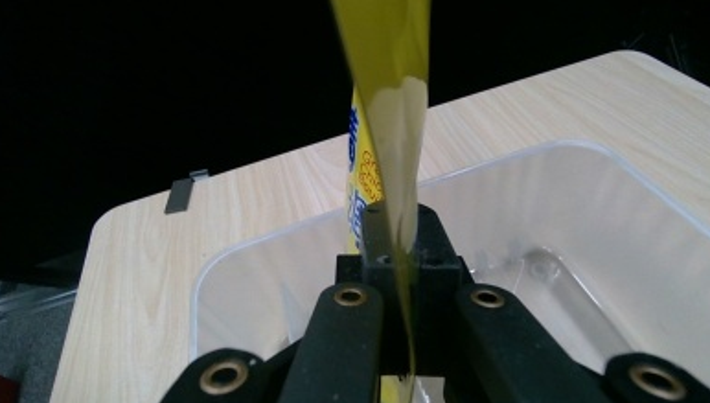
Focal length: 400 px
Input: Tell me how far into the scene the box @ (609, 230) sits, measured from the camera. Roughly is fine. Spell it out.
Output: Two hundred thirty-three millimetres
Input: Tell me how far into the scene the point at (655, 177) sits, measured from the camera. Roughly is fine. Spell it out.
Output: Three hundred nineteen millimetres
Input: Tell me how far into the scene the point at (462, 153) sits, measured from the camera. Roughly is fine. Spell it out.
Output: Three hundred seventy millimetres
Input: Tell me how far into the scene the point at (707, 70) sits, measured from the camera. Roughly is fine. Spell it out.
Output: One thousand seventy-seven millimetres
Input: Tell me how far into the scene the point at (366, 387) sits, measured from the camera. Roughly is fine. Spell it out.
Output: Fifty-one millimetres
